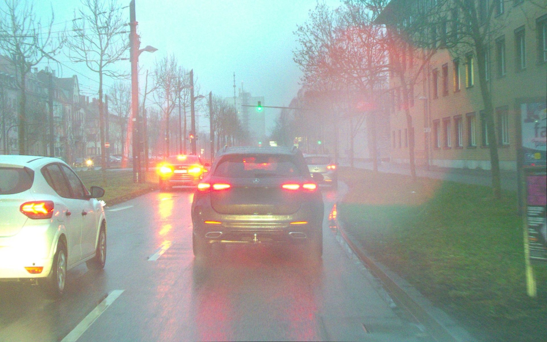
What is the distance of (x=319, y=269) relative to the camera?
42.2 feet

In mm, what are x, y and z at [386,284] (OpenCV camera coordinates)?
(1484, 1497, 12606)

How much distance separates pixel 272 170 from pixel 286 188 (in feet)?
1.01

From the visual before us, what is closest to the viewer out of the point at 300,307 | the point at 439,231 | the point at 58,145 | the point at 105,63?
the point at 58,145

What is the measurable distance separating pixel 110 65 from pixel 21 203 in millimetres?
29607

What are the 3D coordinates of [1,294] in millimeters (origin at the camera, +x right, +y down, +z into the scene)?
(-2475, 1156, 8929)

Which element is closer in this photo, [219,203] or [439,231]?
[219,203]

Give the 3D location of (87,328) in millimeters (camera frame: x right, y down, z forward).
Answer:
(-1707, 1482, 9030)

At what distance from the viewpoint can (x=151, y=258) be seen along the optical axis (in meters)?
12.8

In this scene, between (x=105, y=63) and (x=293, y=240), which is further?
(x=105, y=63)

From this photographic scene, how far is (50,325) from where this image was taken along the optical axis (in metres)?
9.01

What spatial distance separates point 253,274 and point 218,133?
190cm

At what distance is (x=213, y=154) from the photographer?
42.4 feet

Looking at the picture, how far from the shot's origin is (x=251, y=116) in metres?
12.9

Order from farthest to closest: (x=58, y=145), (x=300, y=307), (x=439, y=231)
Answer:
(x=439, y=231), (x=300, y=307), (x=58, y=145)

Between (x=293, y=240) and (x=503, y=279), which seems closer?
(x=503, y=279)

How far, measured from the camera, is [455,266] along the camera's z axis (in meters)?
12.1

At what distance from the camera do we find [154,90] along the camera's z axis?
5097 cm

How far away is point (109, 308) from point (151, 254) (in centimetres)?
355

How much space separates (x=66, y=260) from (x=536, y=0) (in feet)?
16.3

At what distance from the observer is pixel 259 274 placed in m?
12.8

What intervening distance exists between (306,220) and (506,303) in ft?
14.4

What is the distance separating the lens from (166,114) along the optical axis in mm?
12902
